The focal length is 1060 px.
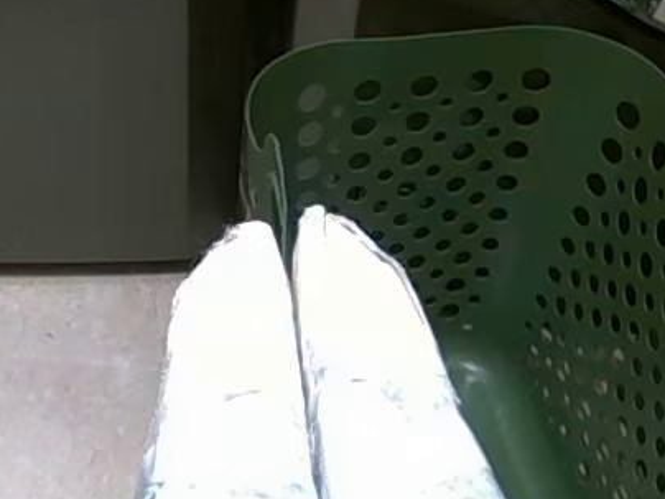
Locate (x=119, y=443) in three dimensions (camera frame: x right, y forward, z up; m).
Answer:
(-0.172, 0.838, -0.157)

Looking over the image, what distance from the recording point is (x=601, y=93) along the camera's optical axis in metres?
0.748

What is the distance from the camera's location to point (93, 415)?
852 millimetres

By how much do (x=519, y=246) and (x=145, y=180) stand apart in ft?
0.998

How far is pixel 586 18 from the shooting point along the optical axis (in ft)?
2.393

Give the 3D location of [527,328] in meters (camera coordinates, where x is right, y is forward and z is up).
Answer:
(0.154, 0.881, -0.065)

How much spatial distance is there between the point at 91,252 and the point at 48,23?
9.41 inches

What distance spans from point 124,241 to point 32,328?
0.365ft

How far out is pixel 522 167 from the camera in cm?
80.9

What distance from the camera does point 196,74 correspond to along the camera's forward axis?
802 mm

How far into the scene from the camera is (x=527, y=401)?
34.90 inches

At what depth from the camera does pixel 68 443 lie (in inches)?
32.74

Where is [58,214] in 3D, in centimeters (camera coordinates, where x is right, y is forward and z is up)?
(-23.5, 89.1, 2.9)

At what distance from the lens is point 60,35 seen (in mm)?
761

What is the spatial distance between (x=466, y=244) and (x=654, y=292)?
168mm

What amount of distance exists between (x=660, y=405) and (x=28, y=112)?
502 mm

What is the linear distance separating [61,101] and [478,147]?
314mm

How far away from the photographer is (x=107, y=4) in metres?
0.745
